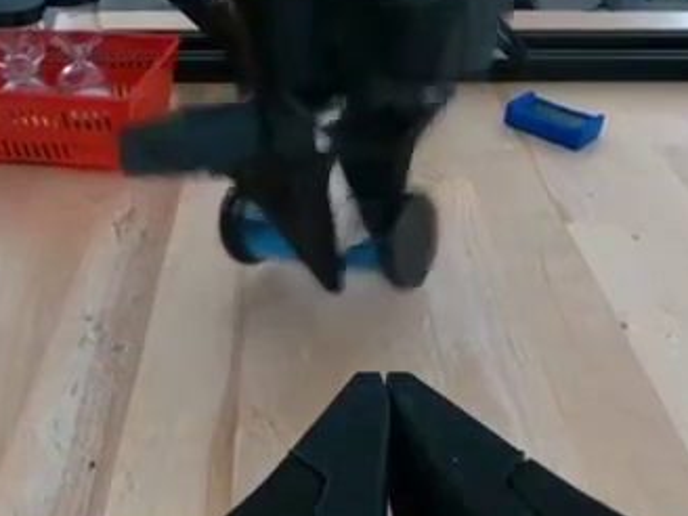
what is distance of the hourglass at column 363, row 254 to the camera
[A] 214 mm
[B] 131 mm
[C] 348 mm
C
what is distance of the point at column 382, row 212 to the camera
[A] 120 mm
[B] 73 mm
[C] 329 mm
[D] 199 mm
C
what is distance of the point at column 328, row 284 to the camera
[A] 307 mm
[B] 561 mm
A
what is distance of the point at column 68, row 405 to the camera
[A] 290 mm
[B] 134 mm
A
what is distance of the point at column 347, row 336 to the camera
[A] 662 mm
[B] 166 mm
[C] 332 mm
[D] 83 mm
C
what is distance of the point at column 116, row 22 to the camera
[A] 1427 mm
[B] 939 mm
[C] 617 mm
C
Find the depth of the point at column 487, row 468.
[A] 71 mm
[B] 156 mm
A
How far is the point at column 481, row 290 from where the picture was taken?
[A] 253 mm
[B] 363 mm
B
